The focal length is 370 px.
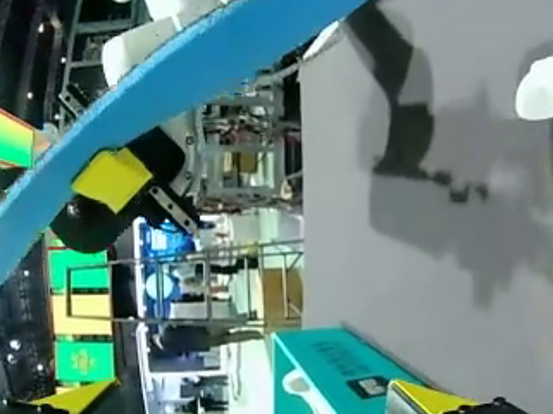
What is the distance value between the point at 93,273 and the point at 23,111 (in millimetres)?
4684

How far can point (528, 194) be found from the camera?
0.896ft

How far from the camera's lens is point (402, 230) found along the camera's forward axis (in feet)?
1.594

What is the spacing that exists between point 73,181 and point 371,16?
586mm

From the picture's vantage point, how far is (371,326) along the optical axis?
0.561 meters

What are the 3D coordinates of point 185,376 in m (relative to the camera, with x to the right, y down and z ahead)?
(-1.614, 2.939, 5.754)

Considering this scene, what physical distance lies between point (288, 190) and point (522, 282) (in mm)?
2642

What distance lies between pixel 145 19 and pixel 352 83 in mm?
2065

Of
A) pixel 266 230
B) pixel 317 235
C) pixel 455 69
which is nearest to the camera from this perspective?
pixel 455 69

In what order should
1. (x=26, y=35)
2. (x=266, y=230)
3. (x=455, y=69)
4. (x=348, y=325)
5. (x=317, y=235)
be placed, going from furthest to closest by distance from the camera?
(x=26, y=35) → (x=266, y=230) → (x=317, y=235) → (x=348, y=325) → (x=455, y=69)

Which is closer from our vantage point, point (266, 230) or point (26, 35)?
point (266, 230)

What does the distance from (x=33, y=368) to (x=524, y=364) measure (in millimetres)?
7401

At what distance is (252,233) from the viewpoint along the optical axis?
14.214 feet

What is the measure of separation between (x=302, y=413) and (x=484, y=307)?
47.7 cm

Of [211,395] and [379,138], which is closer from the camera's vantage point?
[379,138]

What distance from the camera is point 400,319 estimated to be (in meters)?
0.478

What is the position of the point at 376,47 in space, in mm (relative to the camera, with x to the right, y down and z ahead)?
(162, -266, 546)

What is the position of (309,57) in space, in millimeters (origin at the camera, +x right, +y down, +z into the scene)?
(84, -386, 884)

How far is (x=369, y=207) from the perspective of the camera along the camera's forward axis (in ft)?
1.914

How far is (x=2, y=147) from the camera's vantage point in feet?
13.667

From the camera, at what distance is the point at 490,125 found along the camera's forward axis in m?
0.320

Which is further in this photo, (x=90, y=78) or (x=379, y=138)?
(x=90, y=78)

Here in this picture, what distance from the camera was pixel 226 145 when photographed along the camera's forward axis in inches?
91.19
